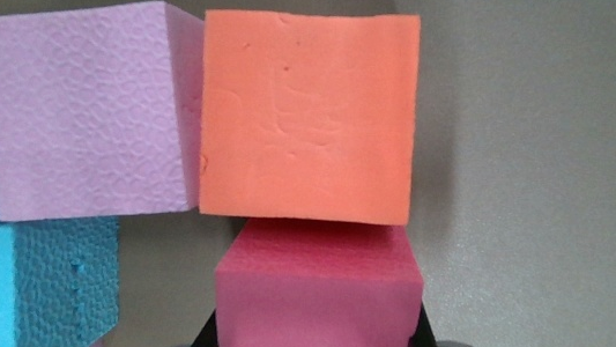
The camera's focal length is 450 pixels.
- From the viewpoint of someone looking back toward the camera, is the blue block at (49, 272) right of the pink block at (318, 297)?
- Yes.
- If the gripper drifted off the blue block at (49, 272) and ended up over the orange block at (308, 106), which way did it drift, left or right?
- Right.
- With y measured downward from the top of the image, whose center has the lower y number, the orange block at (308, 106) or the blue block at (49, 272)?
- The orange block.
